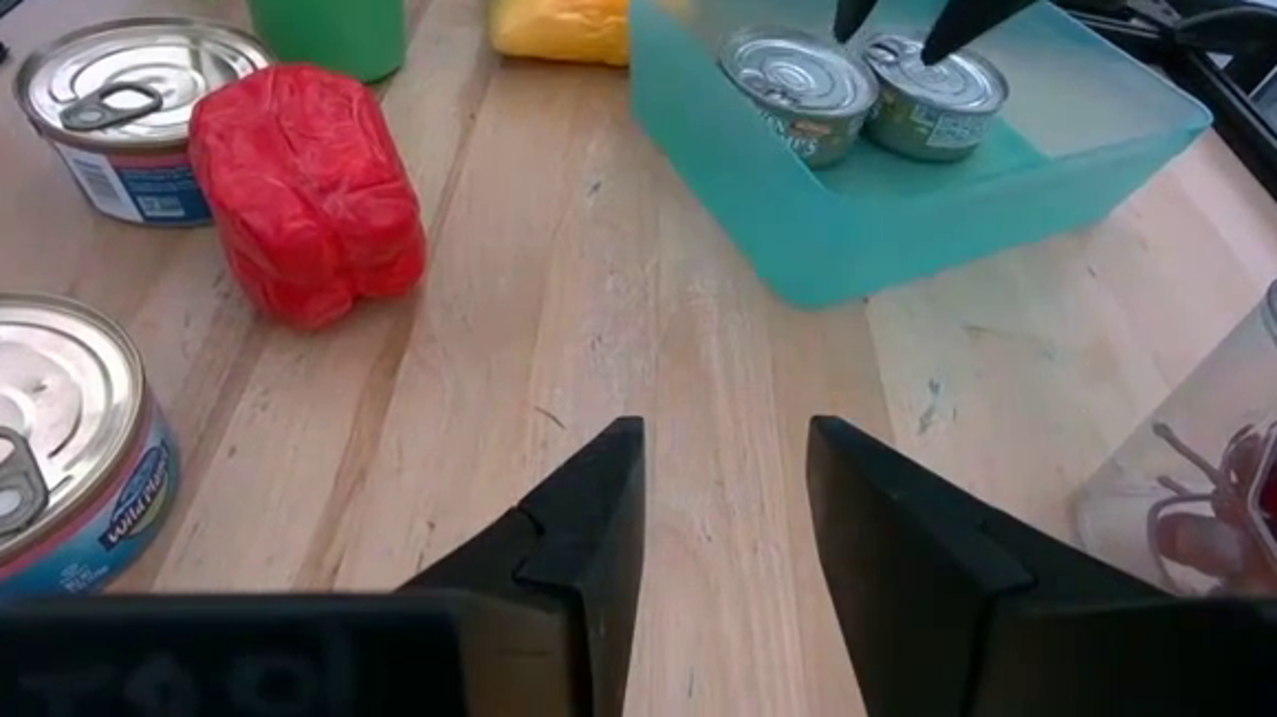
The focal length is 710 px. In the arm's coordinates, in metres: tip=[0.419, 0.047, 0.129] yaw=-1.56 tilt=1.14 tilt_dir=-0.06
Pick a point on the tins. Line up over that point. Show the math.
Tins: at (939, 106)
Spot straight below the gripper: (624, 707)
Offset right in the picture ≈ 0.151 m
Offset up in the picture ≈ 0.285 m
Picture right, in the arm's axes = (cos(yaw), sin(yaw)) = (cos(-1.56), sin(-1.56)) = (0.011, -1.000)
Picture up, in the arm's axes = (-sin(yaw), cos(yaw)) = (1.000, 0.011)
Move = offset right · picture right + offset up · picture up = 0.151 · (0.011, -1.000) + 0.285 · (1.000, 0.011) = (0.287, -0.148) m
Goal = tip + move = (0.419, 0.047) + (0.287, -0.148) = (0.706, -0.101) m
Length of the move = √(0.287² + (-0.148)²) = 0.323 m
Lined up to begin with (within 0.02 m)? 0.323 ≥ 0.02, so no
